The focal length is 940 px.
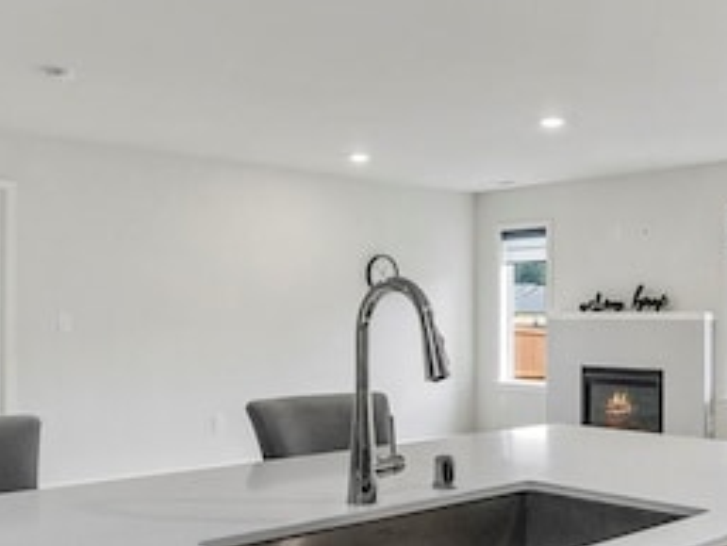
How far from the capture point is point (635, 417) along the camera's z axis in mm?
7583

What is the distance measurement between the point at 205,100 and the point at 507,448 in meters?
3.52

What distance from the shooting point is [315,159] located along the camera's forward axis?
24.0ft

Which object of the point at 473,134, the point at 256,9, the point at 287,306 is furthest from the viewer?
the point at 287,306

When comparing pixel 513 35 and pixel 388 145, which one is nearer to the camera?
pixel 513 35

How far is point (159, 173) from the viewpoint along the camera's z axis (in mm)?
7081

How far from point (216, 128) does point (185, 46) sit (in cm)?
183

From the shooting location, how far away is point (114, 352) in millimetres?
6800

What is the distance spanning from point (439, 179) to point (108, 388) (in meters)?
3.35

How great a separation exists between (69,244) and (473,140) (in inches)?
113

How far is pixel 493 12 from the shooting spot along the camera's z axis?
12.3 ft

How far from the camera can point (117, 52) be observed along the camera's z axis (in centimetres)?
445

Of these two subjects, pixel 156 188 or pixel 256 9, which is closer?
pixel 256 9

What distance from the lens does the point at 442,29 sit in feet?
13.1

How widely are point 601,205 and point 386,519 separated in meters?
6.84

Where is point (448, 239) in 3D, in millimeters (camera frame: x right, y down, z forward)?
(836, -314, 9074)

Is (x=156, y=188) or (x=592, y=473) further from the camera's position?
(x=156, y=188)

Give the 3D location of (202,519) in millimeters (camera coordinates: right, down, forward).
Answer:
(-267, 414, 1571)

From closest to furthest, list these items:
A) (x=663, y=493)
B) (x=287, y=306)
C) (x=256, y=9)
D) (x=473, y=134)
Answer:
(x=663, y=493)
(x=256, y=9)
(x=473, y=134)
(x=287, y=306)

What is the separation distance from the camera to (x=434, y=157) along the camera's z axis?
7.11m

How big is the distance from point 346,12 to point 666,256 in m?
4.68

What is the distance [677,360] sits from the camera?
729 centimetres

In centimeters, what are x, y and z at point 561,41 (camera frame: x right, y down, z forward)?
(87, -100, 411)
